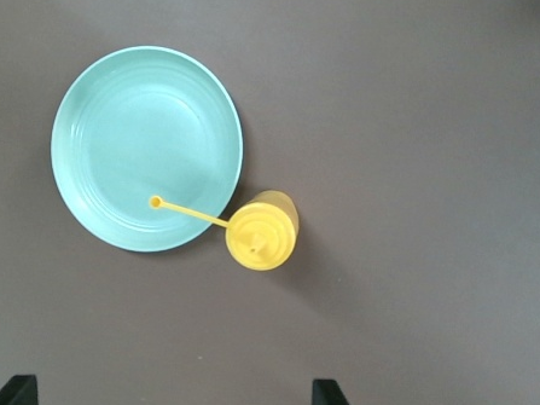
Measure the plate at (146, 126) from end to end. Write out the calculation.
True span ≈ 19.8 cm
Opposite edges: (146, 46), (146, 250)
Span in the image = 250 − 46 = 204 px
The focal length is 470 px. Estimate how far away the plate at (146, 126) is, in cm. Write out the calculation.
Distance = focal length × true span ÷ span in the image = 470 × 19.8 ÷ 204 = 45.6 cm
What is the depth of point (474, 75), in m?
0.408
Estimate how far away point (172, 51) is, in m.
0.439
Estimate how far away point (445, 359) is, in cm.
43.1
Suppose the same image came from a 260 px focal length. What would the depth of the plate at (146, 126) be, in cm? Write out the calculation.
Distance = focal length × true span ÷ span in the image = 260 × 19.8 ÷ 204 = 25.2 cm
